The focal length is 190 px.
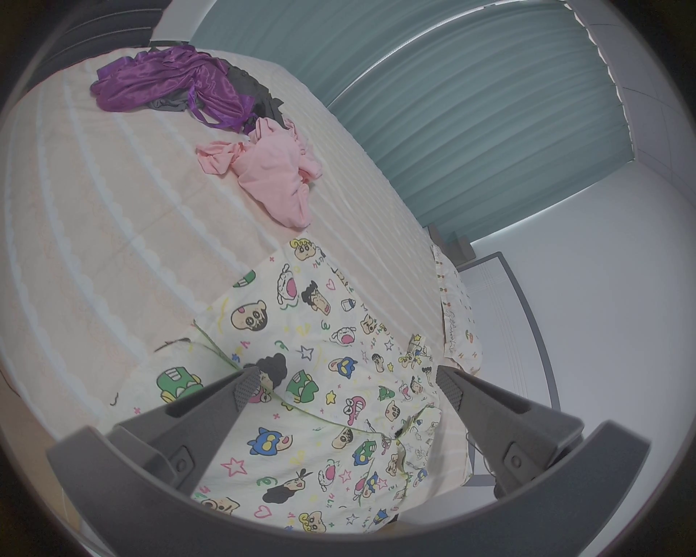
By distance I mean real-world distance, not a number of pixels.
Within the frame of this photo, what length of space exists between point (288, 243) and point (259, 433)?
27.4 centimetres

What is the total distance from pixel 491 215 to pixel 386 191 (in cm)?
115.2

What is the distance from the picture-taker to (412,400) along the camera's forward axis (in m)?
0.39

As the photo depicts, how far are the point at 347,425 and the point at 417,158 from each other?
5.232 ft

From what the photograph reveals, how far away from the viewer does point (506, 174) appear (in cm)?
108.3

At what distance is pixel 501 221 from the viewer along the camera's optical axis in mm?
1369

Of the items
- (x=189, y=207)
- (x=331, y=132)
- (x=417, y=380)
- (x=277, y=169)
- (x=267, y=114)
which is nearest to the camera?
(x=189, y=207)

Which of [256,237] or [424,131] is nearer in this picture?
[256,237]

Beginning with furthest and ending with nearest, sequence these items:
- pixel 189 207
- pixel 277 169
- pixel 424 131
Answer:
pixel 424 131 > pixel 277 169 > pixel 189 207

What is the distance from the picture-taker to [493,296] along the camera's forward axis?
1075 millimetres

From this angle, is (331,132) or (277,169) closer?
(277,169)

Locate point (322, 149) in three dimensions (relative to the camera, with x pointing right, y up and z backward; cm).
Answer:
(-8.4, 45.6, -58.3)

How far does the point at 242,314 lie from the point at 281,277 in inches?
3.17

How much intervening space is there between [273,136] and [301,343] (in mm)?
344

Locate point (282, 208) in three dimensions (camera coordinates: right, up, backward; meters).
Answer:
(-0.107, 0.116, -0.295)

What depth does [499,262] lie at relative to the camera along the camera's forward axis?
1.20m

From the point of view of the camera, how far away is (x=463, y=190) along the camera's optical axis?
4.280 feet

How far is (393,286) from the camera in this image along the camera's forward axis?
1.820 ft

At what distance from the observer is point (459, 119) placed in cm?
93.7

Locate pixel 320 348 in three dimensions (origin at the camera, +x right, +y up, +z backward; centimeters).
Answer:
(-4.0, -10.9, -27.9)

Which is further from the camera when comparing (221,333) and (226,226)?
(226,226)

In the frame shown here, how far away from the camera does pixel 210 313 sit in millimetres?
182

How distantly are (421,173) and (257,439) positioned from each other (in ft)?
5.49
